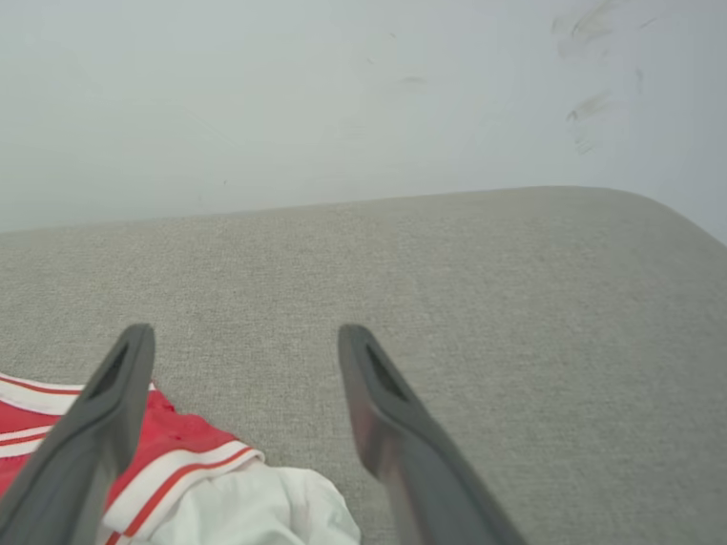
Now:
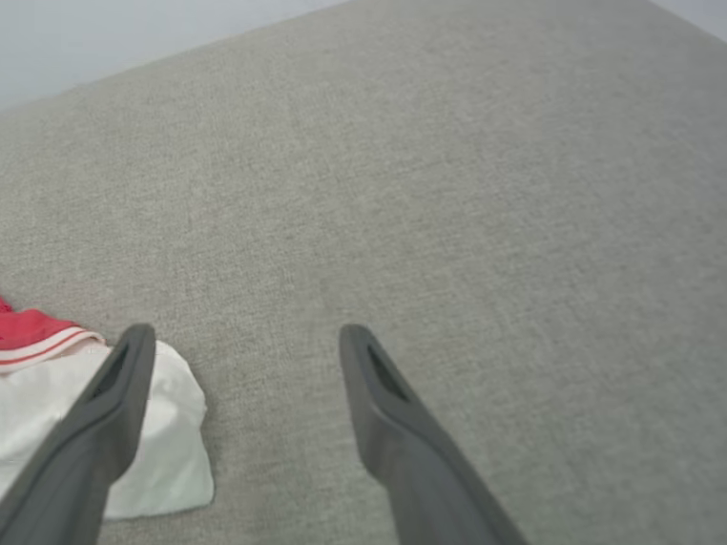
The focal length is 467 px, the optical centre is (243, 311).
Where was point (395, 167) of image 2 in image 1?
[515, 358]
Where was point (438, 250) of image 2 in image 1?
[556, 441]
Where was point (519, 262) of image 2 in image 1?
[627, 467]
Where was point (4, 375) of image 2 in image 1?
[210, 480]
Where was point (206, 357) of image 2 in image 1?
[353, 495]
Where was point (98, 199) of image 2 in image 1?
[249, 326]
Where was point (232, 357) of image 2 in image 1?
[376, 500]
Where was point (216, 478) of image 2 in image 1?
out of view
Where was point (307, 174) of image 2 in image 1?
[437, 347]
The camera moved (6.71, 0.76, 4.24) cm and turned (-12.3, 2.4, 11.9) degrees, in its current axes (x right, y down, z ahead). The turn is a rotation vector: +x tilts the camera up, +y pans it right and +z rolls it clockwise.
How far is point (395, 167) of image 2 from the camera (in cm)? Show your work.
Same point in image 1: (515, 358)
Lens distortion: small
Without the rotation = (515, 358) rotated by (12.3, -2.4, -11.9) degrees = (487, 203)
Shift in x = 487 - 395 = 92 px
Pixels from centre = 487 - 243 = 244 px
Depth = (focal length * move right - pixels from centre * move ahead) / shift = (467 * 6.71 - 244 * 4.24) / 92 = (3133.57 - 1034.56) / 92 = 2099.01 / 92 = 22.8 cm
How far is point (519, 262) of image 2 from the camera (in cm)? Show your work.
Same point in image 1: (627, 467)
Lens distortion: too large to triangulate
Estimated depth: about 18.0 cm
